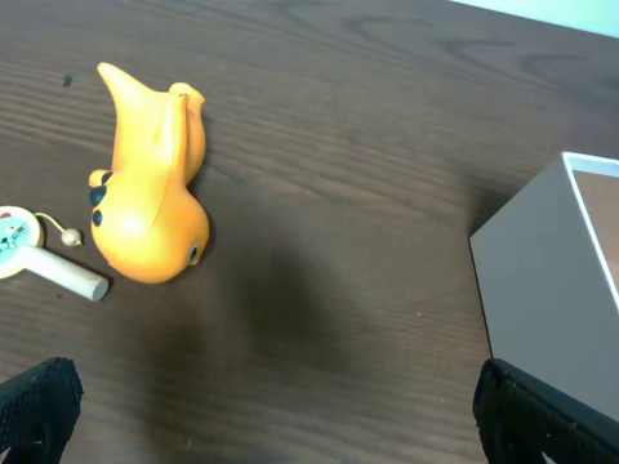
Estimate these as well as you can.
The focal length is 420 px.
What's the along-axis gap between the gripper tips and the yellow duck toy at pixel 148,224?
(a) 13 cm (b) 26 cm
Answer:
(a)
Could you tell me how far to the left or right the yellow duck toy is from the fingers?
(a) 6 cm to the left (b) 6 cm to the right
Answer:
(a)
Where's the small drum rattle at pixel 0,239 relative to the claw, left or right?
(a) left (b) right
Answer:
(a)
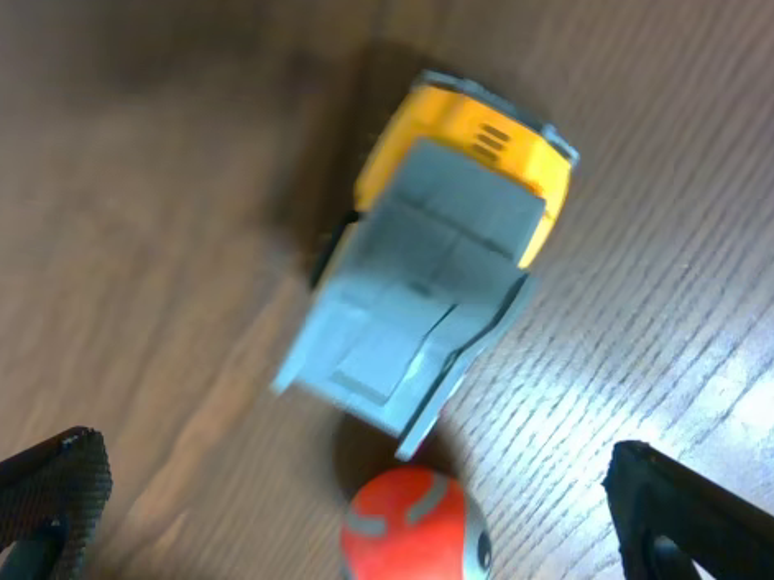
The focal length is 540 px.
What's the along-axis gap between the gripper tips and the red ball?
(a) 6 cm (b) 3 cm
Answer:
(a)
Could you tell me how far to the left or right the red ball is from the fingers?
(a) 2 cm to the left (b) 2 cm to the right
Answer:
(b)
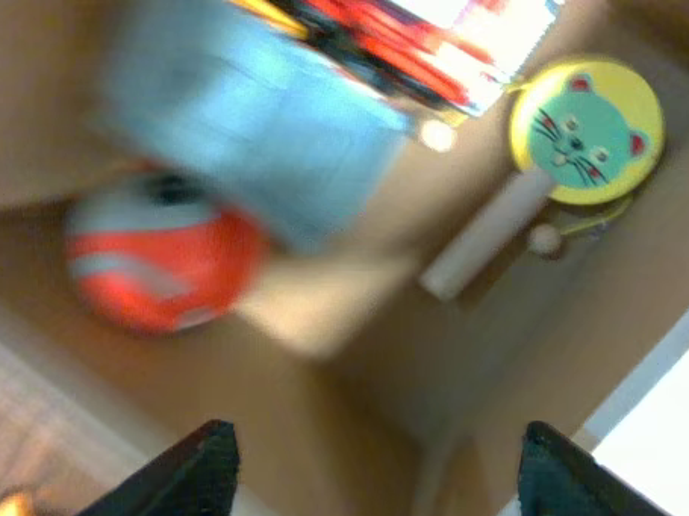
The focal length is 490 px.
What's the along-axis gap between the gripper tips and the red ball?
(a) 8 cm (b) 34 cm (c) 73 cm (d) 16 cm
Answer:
(a)
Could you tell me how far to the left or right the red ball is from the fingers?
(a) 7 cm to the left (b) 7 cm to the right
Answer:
(a)
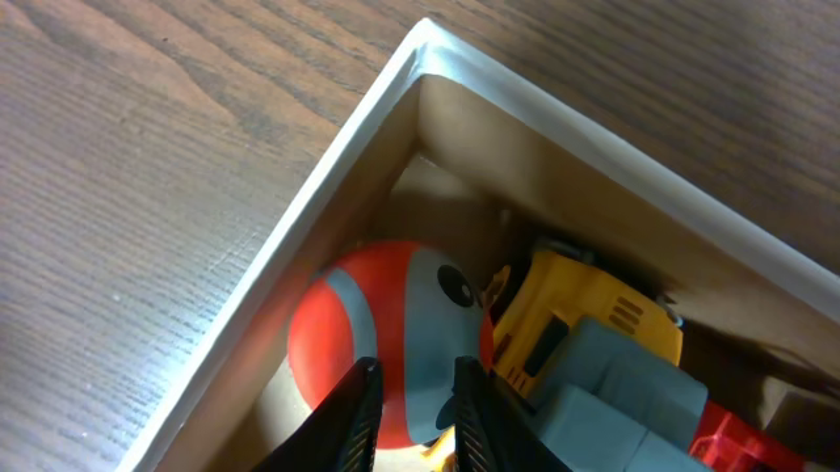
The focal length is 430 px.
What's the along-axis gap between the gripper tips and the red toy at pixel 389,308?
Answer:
2 cm
